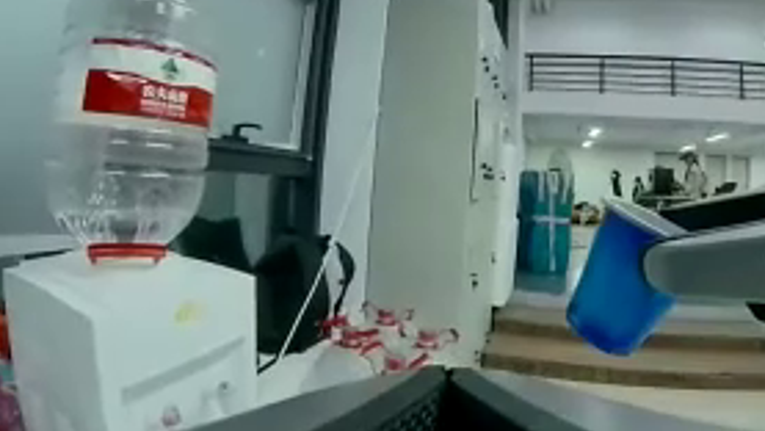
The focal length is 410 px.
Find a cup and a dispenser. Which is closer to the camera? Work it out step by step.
Cup: at (620, 285), depth: about 20.7 cm
Dispenser: at (128, 346), depth: about 39.1 cm
Depths: 20.7 < 39.1
Closer: cup
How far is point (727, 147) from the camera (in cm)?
509.0
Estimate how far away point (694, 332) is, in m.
2.077
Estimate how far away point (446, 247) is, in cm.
155.7
